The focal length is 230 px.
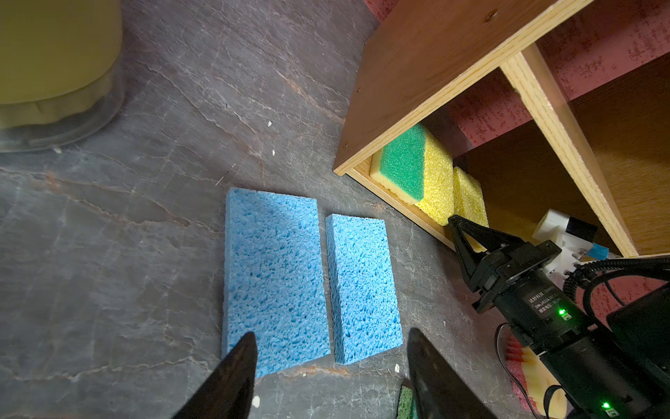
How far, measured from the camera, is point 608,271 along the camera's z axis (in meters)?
0.251

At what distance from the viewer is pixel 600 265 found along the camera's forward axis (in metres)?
0.247

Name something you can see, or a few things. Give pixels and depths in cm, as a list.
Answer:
- blue sponge (273, 279): 17.4 cm

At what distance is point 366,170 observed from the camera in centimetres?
26.6

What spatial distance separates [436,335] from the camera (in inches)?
11.35

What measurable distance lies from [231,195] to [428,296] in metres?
0.260

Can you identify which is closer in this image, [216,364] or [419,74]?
[216,364]

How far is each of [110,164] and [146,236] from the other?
0.049m

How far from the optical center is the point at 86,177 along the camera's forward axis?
0.141 metres

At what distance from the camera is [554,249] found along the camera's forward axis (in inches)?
9.23

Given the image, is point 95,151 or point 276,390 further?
point 276,390

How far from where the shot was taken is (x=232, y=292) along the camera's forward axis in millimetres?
155

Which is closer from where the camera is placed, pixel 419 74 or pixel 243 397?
pixel 243 397

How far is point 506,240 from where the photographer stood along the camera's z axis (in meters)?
0.274

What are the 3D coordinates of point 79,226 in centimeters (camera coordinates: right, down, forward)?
(-14.3, 1.0, 13.3)

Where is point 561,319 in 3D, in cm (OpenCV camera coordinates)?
(21.0, 9.5, 21.5)

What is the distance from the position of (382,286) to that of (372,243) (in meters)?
0.041

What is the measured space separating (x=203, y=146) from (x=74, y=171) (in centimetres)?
7.4
